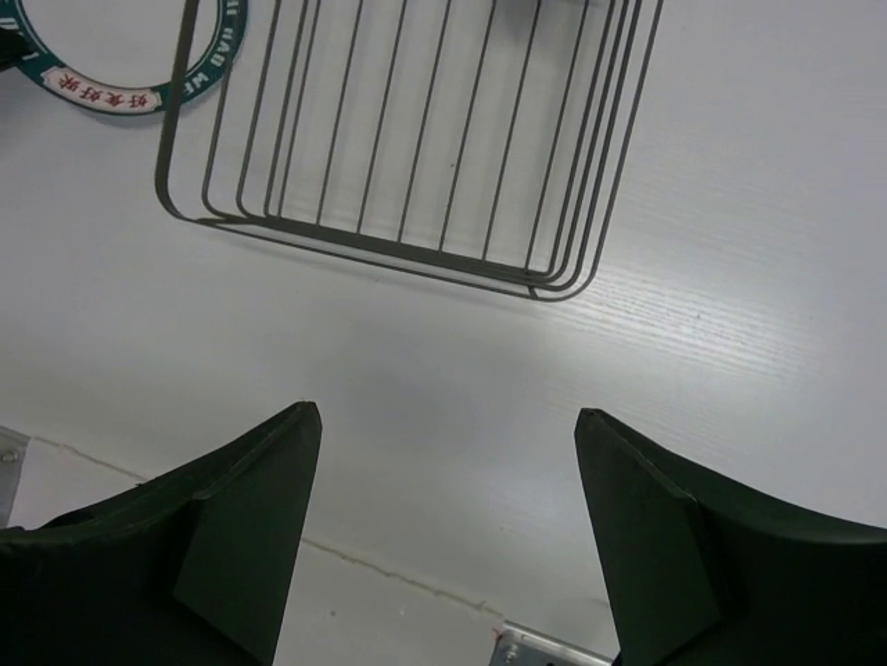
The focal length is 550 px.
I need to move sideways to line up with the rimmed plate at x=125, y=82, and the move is 24.8 centimetres left.
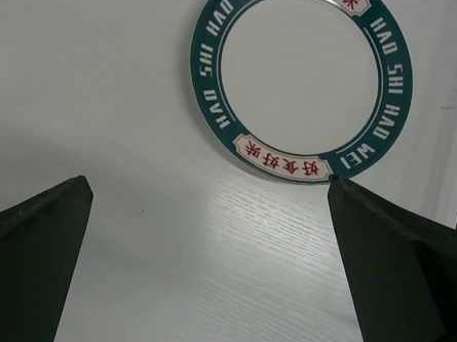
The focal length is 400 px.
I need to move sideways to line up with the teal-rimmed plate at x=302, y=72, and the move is 6.9 centimetres right.
